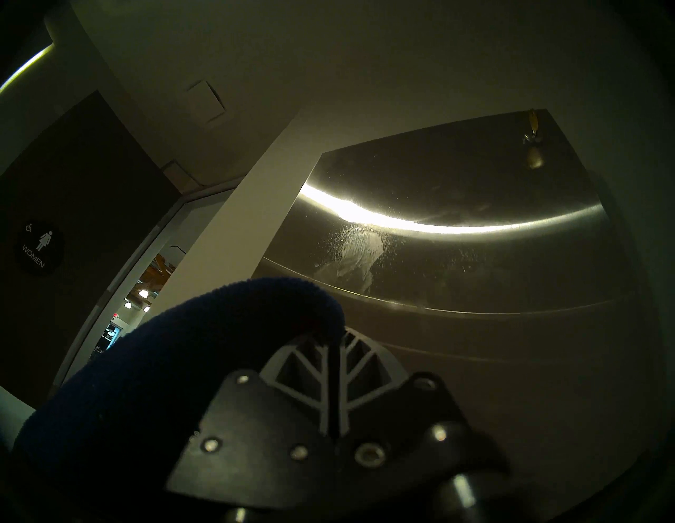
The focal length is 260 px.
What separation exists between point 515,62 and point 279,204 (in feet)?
1.962

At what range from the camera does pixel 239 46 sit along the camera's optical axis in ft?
3.804

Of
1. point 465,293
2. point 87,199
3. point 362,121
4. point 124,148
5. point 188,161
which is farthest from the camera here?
point 188,161

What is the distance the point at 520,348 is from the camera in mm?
123

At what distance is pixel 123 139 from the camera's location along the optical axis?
1.377 m

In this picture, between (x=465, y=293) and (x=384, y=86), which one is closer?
(x=465, y=293)

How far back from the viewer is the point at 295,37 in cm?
106.7

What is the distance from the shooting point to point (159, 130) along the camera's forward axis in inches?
66.28

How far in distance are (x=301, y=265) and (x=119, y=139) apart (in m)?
1.869

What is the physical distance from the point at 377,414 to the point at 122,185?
1946 mm

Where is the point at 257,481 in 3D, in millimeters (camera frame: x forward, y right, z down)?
(45, -15, 45)

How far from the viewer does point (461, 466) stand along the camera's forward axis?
0.045 meters

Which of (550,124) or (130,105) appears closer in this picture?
(550,124)

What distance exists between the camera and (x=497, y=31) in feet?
1.846

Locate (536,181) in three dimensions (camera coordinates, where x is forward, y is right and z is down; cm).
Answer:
(18.7, 16.6, -6.3)

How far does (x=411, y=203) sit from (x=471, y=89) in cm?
41.7

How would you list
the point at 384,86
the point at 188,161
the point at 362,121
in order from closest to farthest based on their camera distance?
the point at 362,121, the point at 384,86, the point at 188,161

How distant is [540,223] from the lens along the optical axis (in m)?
0.163

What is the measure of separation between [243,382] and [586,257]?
19.8 centimetres

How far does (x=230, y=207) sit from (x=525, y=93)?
0.616m

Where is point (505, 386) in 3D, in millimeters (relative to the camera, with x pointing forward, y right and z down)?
(115, 86, 64)

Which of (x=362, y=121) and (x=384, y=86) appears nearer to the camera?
(x=362, y=121)

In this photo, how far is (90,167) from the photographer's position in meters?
1.216
